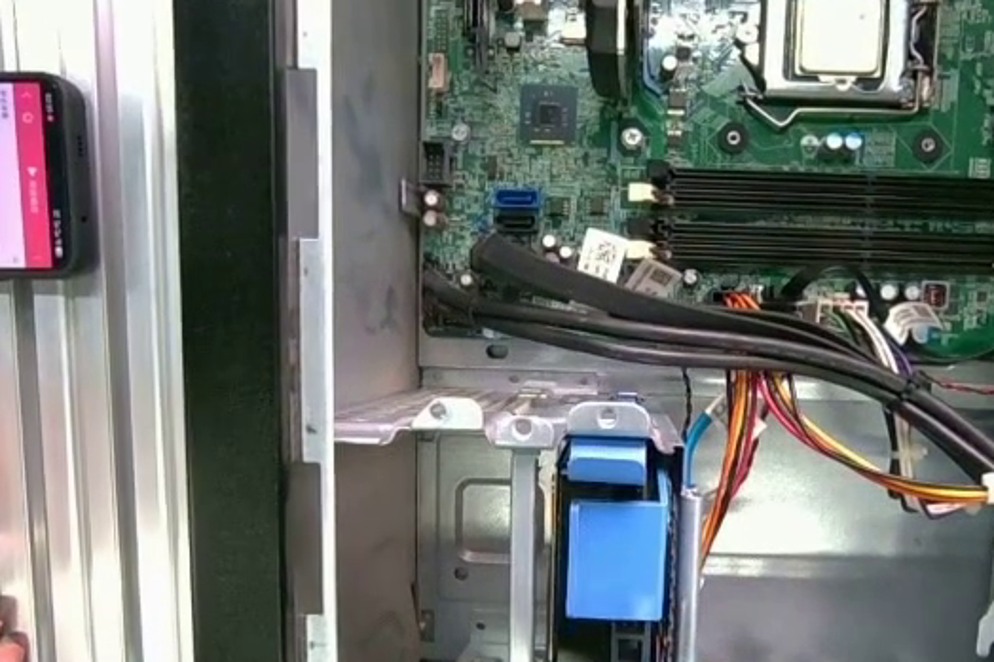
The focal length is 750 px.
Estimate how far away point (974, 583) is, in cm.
32.5
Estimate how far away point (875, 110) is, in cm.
28.6
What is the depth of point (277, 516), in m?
0.147
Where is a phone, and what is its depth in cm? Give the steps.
Location: (48, 222)
Edge pixels: (48, 74), (48, 275)
Apparent size = 275 - 74 = 201 px
Actual size ≈ 7.9 cm
Depth = focal length × actual size / apparent size = 750 × 7.9 / 201 = 29.5 cm
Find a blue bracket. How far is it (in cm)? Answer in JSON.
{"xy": [617, 537], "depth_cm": 16.3}
